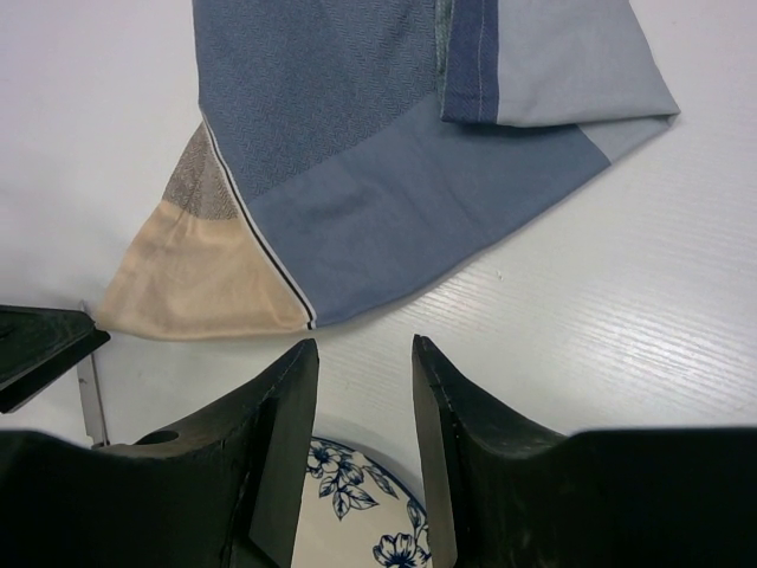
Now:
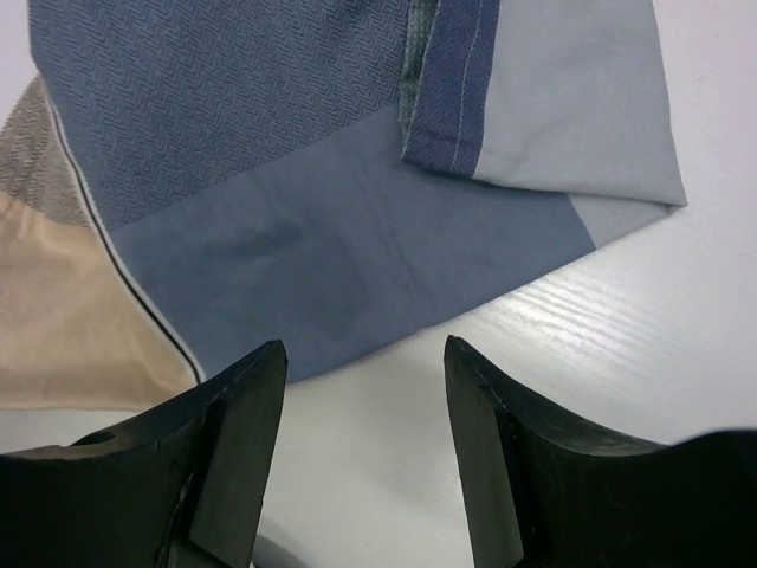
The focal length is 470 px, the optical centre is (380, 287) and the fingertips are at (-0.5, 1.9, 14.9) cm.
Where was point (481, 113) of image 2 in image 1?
[495, 76]
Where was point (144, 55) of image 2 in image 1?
[265, 86]
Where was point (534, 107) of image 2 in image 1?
[535, 65]
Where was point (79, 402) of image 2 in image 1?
[231, 332]
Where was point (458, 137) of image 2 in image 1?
[480, 95]
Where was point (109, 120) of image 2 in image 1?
[245, 128]
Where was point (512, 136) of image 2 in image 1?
[522, 87]
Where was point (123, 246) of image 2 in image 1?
[256, 213]
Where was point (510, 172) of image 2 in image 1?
[525, 114]
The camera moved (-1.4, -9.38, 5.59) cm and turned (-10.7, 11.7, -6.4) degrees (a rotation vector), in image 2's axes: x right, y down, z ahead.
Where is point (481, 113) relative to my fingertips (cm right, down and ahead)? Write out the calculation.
Match in image 1: (495, 76)
Lens distortion: small
Corrected for the turn = (495, 76) rotated by (10.7, -11.7, 6.4) degrees = (433, -20)
Disparity in y = -20 - 113 = -133 px
Pixels from centre = -20 - 287 = -307 px
Depth = (focal length * move down - pixels from centre * move ahead) / disparity = (470 * (-9.38) - (-307) * 5.59) / (-133) = (-4408.6 - (-1716.13)) / (-133) = -2692.47 / (-133) = 20.2 cm
Right of the camera = (x - centre x) * depth / focal length = (481 - 380) * 20.2 / 470 = 4.3 cm
Down from the camera = (y - centre y) * depth / focal length = (113 - 287) * 20.2 / 470 = -7.5 cm
Offset = (right, down, depth) - fingertips = (4.3, -7.5, 20.2) - (-0.5, 1.9, 14.9) = (4.8, -9.4, 5.3) cm
If I closed now, would that point be between the fingertips? no
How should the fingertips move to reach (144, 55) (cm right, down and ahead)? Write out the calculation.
Match in image 1: (265, 86)
Lens distortion: small
Corrected for the turn = (265, 86) rotated by (10.7, -11.7, 6.4) degrees = (170, -70)
Disparity in y = -70 - 55 = -125 px
Pixels from centre = -70 - 287 = -357 px
Depth = (focal length * move down - pixels from centre * move ahead) / disparity = (470 * (-9.38) - (-357) * 5.59) / (-125) = (-4408.6 - (-1995.63)) / (-125) = -2412.97 / (-125) = 19.3 cm
Right of the camera ~ -9.8 cm
Down from the camera ~ -9.7 cm
Offset = (right, down, depth) - fingertips = (-9.8, -9.7, 19.3) - (-0.5, 1.9, 14.9) = (-9.3, -11.6, 4.4) cm
If I closed now, would that point be between the fingertips? no
